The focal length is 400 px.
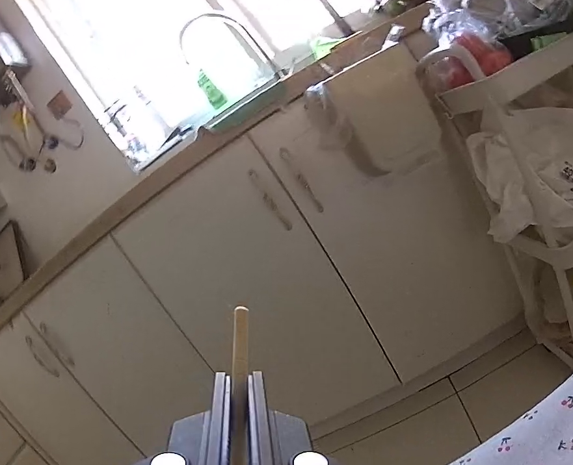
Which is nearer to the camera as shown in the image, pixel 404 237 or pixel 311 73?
pixel 311 73

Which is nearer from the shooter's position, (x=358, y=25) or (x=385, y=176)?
(x=385, y=176)

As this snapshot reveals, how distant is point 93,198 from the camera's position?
1.36m

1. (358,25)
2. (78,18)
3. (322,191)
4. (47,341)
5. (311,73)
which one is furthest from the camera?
(78,18)

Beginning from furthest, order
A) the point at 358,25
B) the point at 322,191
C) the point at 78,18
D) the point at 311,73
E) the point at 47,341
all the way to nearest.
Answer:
the point at 78,18
the point at 358,25
the point at 47,341
the point at 322,191
the point at 311,73

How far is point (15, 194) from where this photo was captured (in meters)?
1.35

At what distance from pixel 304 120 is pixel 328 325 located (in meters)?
0.44

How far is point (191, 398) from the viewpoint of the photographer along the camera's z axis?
922 millimetres

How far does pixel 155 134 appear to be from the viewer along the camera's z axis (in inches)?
54.34

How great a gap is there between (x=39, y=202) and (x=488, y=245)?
151.8cm

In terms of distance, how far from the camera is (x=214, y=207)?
0.81 metres

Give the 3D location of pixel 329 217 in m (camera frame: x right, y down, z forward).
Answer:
(0.086, -0.030, 0.804)

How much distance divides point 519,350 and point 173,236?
2.817 ft

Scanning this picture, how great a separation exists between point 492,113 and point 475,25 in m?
0.16

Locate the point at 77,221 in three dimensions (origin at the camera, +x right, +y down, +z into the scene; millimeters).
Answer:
(-787, -62, 1374)

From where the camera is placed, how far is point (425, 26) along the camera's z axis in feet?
1.99

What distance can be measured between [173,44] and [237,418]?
1482 mm

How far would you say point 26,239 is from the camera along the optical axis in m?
1.38

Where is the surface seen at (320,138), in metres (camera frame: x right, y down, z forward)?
(0.067, -0.181, 0.758)

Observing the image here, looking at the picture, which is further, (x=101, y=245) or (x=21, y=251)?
(x=21, y=251)

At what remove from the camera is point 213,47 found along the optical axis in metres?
1.29

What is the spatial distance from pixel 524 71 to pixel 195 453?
24.21 inches

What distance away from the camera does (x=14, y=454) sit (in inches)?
35.37
